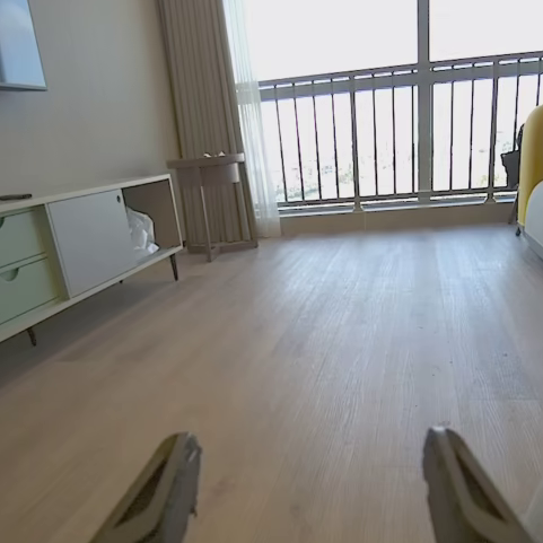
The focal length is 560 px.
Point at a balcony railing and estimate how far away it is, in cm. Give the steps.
Location: (344, 130)
Endpoints: (416, 64), (429, 200)
Size in pixels = sqrt((429 - 416)^2 + (200 - 64)^2) = 137 px
Actual size ≈ 75.1 cm
Distance = focal length * actual size / size in pixels = 560 * 75.1 / 137 = 307.0 cm
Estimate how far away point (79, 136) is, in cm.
241.4
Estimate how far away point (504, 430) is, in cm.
115.9
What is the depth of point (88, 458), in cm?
122.3
